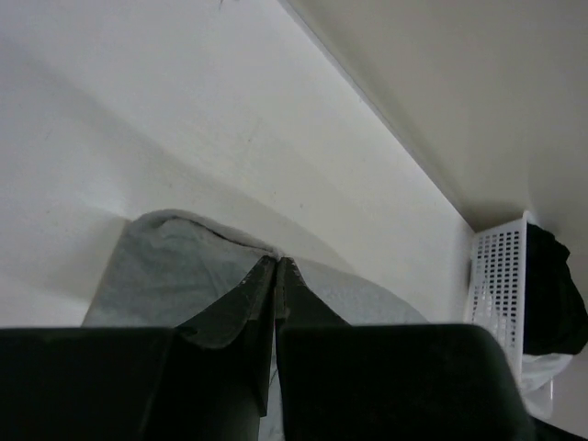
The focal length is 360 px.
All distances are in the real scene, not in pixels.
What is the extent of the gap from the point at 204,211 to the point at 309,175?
145 mm

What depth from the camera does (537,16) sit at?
354 millimetres

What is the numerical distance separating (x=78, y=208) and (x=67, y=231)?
0.057 feet

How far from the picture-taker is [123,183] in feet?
0.87

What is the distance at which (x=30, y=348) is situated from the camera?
0.03m

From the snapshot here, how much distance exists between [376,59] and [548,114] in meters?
0.23

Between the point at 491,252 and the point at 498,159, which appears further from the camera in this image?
the point at 491,252

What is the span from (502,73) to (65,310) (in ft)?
1.65

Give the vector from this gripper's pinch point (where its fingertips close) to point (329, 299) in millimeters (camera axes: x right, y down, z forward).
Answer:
(53, 67, 260)

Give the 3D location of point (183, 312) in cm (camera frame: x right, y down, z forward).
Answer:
(-8.1, 6.8, 27.9)

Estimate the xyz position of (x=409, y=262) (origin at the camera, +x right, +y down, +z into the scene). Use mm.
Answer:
(188, 56, 551)

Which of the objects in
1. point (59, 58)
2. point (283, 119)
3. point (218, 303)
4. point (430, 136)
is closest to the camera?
point (218, 303)

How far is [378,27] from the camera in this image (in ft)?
1.37

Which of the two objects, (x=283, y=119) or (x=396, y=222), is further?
(x=396, y=222)

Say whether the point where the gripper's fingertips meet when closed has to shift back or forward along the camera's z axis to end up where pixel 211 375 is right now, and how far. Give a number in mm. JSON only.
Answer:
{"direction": "back", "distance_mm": 101}

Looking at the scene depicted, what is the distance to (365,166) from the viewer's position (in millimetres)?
488

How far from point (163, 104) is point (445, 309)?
562mm

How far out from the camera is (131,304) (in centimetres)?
26.1

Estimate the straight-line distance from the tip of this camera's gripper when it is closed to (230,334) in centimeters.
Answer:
8.0

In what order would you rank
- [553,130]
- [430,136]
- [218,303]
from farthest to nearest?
[430,136], [553,130], [218,303]

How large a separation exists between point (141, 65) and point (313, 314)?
0.902 ft

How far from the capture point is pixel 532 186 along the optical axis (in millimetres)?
599

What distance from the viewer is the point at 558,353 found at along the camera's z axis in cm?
67.9

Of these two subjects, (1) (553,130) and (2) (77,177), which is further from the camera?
(1) (553,130)

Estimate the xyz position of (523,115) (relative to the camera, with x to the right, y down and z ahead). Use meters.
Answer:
(0.313, -0.146, 0.469)

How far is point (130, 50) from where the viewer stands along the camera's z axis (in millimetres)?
277

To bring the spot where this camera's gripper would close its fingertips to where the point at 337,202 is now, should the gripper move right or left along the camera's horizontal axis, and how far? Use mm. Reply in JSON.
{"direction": "right", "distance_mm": 67}
